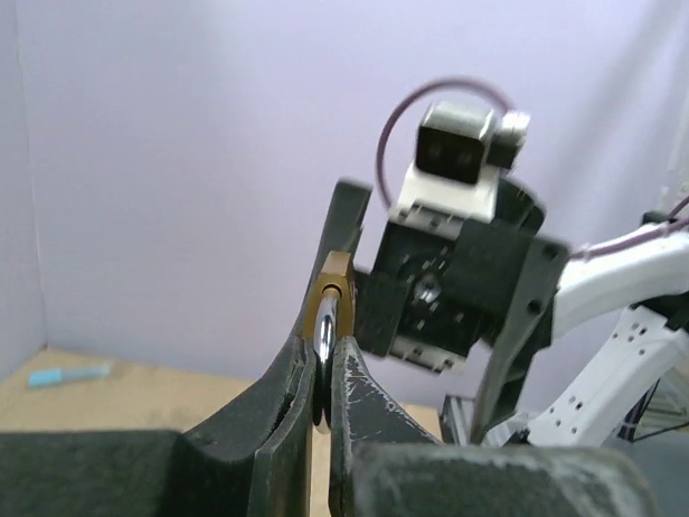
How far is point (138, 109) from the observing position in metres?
0.74

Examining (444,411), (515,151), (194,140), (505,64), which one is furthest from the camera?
(444,411)

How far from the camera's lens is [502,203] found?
0.34 m

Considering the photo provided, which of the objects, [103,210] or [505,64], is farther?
[103,210]

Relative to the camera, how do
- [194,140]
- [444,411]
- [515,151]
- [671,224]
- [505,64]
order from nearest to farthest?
[515,151], [671,224], [505,64], [194,140], [444,411]

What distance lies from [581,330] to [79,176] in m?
0.86

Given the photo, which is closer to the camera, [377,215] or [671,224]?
[671,224]

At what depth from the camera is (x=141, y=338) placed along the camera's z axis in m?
0.86

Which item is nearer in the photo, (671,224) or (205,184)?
(671,224)

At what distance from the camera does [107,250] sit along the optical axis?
81.4cm

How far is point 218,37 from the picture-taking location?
2.303ft

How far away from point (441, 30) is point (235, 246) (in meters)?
0.45

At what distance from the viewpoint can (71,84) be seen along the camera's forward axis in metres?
0.74

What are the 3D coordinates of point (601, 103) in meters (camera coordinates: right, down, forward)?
(0.384, -0.231, 0.711)

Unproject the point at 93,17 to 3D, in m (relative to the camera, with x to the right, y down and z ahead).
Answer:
(-0.366, -0.351, 0.705)

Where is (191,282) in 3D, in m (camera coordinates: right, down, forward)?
(-0.259, 0.041, 0.819)

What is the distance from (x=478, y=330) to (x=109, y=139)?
27.08 inches

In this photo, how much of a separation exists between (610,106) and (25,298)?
3.212 feet

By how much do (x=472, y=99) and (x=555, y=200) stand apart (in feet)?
0.70

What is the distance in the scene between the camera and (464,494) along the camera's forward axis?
31mm

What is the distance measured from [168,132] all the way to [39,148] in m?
0.22

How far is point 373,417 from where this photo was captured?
83mm

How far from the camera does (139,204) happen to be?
78.6cm
